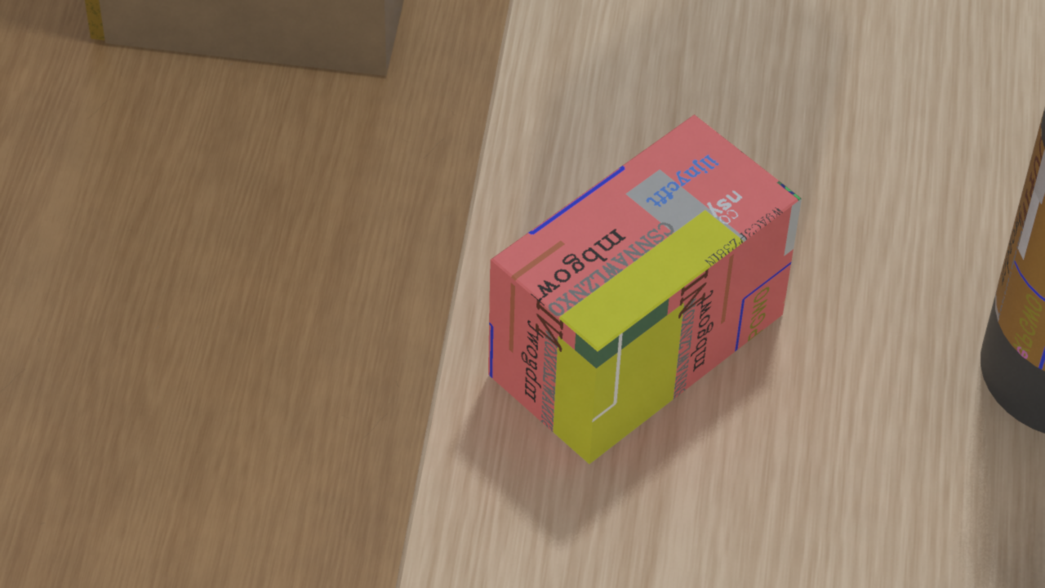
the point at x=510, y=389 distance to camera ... 1.13 m.
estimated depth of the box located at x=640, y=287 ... 1.07 m.
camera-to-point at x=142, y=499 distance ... 2.17 m.
